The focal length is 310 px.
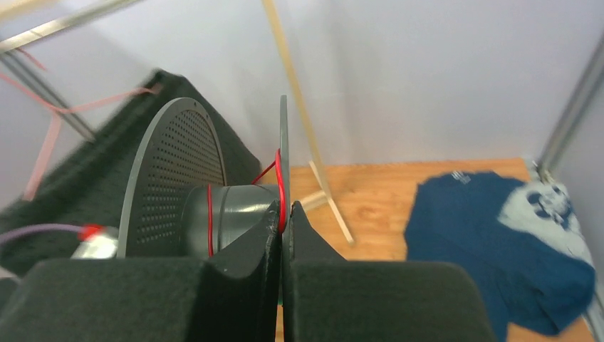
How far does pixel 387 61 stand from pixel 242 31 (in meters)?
0.29

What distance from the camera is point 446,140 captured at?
721mm

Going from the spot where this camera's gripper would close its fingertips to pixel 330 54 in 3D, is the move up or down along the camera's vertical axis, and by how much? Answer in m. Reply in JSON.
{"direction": "up", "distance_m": 0.246}

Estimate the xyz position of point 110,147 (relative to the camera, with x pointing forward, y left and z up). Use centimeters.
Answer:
(48.0, 29.9, 3.3)

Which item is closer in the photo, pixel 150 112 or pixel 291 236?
pixel 291 236

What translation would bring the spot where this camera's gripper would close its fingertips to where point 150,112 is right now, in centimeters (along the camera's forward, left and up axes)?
(36.6, 24.5, 11.4)

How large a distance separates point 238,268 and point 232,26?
60.9 cm

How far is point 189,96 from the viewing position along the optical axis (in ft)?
1.91

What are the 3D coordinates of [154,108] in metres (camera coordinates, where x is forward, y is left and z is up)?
(0.520, 0.246, 0.103)

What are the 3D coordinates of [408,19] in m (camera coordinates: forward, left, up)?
(0.527, -0.190, 0.259)

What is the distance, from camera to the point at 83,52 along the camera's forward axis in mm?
698

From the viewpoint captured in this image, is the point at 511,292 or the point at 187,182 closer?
the point at 187,182

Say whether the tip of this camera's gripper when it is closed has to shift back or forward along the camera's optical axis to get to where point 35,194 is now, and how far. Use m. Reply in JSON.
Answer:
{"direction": "forward", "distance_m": 0.270}

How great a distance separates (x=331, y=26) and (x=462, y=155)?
0.46 m

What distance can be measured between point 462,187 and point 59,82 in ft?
3.25

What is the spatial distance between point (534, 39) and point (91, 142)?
0.75 metres

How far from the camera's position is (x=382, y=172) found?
79.8 centimetres

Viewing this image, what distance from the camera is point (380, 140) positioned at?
75.9 centimetres

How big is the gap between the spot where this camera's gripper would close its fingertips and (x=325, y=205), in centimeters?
63.2

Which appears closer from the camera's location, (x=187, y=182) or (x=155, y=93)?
(x=187, y=182)

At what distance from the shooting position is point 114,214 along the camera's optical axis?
503 millimetres

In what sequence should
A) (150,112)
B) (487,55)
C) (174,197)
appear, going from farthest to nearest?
1. (487,55)
2. (150,112)
3. (174,197)

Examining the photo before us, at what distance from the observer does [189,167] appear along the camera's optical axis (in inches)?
7.00

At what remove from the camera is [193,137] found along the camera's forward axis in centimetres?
18.4

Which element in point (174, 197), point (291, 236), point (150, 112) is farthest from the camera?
point (150, 112)

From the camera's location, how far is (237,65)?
25.91 inches

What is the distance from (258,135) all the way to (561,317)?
708 millimetres
